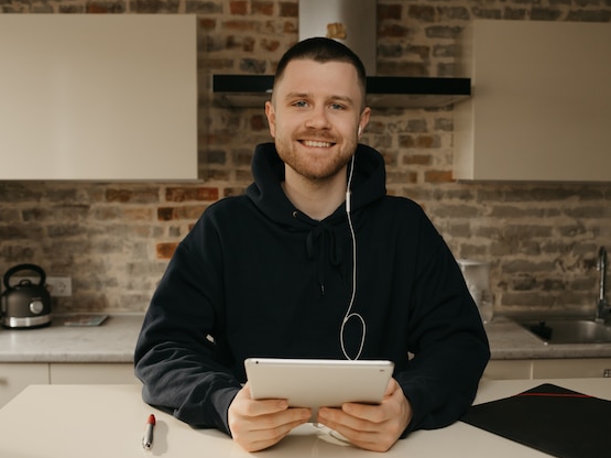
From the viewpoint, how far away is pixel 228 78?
229 centimetres

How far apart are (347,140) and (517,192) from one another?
5.65ft

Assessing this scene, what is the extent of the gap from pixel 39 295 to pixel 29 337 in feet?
0.75

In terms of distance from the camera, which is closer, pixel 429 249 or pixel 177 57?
pixel 429 249

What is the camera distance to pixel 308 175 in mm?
1538

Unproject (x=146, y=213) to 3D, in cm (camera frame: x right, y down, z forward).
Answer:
(-76, -8, 289)

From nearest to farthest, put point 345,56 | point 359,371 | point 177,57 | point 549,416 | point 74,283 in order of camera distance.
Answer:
point 359,371
point 549,416
point 345,56
point 177,57
point 74,283

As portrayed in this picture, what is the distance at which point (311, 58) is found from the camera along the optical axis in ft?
4.88

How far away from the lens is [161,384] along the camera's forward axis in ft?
4.05

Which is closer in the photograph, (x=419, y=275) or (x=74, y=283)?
(x=419, y=275)

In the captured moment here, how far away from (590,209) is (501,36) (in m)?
1.03

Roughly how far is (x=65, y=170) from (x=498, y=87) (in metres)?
1.82

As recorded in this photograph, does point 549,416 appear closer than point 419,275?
Yes

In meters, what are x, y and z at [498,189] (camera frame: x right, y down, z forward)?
(0.95, -0.19, 2.94)

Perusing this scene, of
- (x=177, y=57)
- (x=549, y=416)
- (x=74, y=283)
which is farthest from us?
(x=74, y=283)

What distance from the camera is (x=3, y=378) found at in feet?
7.54

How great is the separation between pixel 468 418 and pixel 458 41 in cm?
205

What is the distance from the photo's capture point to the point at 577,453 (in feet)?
3.36

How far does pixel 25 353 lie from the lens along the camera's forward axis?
89.3 inches

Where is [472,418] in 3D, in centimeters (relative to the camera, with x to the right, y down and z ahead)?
(33, 38, 119)

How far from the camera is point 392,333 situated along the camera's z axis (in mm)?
1539

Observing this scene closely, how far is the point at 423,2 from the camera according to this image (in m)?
2.84

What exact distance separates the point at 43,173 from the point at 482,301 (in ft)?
6.46
